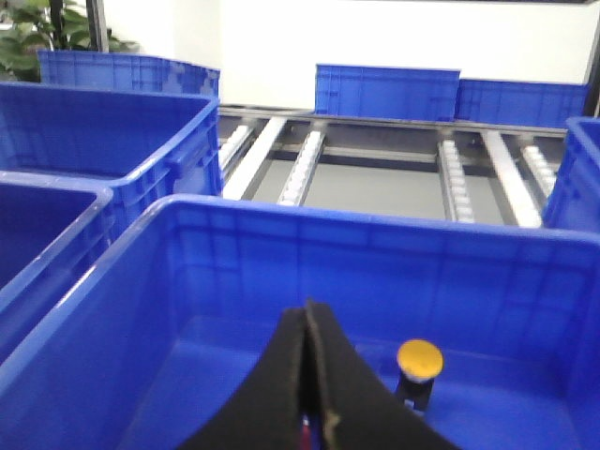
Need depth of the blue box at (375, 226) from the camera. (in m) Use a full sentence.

Measured from the camera, the blue box at (375, 226) is 0.435 m away.

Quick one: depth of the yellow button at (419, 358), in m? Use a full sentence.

The yellow button at (419, 358) is at a depth of 0.400 m.

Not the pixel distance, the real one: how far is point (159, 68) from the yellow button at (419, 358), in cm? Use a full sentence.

Measured point to point, point (159, 68) and the yellow button at (419, 358) are 138.1 cm apart.

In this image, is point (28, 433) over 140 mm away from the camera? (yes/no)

Yes.

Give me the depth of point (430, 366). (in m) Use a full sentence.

Measured from the camera, point (430, 366) is 0.394 m away.

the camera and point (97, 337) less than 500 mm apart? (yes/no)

Yes.

